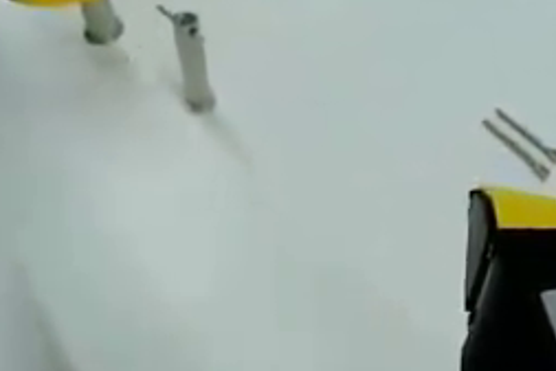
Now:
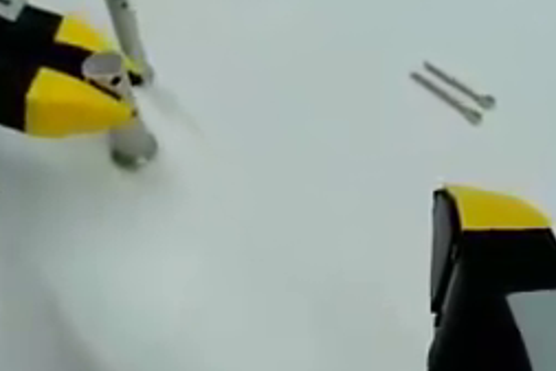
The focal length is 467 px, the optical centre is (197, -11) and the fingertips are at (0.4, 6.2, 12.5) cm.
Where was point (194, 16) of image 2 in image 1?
[254, 29]
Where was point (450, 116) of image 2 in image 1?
[519, 168]
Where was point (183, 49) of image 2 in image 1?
[241, 64]
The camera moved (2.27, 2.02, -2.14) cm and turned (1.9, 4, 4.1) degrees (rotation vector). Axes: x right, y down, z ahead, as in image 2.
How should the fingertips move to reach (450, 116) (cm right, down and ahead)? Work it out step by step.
Same point in image 1: (519, 168)
Lens distortion: too large to triangulate
Depth ≈ 22.0 cm
Right of the camera ≈ 13.8 cm
Down from the camera ≈ 7.0 cm
Offset = (right, down, depth) - fingertips = (13.8, 7.0, 22.0) - (0.4, 6.2, 12.5) = (13.4, 0.8, 9.5) cm
Between the fingers? no
